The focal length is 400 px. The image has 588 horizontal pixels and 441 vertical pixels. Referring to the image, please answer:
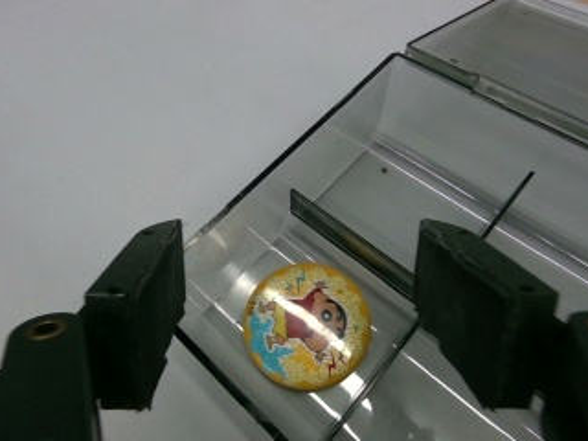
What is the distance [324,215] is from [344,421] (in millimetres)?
69

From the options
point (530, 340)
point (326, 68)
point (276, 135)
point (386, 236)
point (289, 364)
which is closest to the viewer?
point (530, 340)

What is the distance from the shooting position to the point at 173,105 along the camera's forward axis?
20.2 cm

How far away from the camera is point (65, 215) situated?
171 millimetres

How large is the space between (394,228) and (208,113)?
107mm

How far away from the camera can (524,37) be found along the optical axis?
8.40 inches

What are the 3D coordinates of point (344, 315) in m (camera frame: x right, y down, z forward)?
(0.017, 0.032, 0.139)

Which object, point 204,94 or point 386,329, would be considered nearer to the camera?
point 386,329

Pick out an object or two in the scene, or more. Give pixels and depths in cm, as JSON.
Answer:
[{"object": "round yellow cartoon badge", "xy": [305, 326], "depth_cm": 13.7}]

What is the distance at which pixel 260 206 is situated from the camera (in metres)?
0.132

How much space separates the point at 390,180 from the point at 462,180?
29 mm

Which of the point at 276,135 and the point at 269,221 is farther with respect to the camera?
the point at 276,135

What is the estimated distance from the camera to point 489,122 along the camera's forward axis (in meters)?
0.144

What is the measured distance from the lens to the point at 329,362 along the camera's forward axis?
0.132 m

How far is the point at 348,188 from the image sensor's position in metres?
0.172

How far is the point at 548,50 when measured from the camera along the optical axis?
0.209 metres

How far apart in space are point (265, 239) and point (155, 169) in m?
0.067

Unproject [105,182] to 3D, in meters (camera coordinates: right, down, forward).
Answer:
(-0.087, -0.017, 0.179)
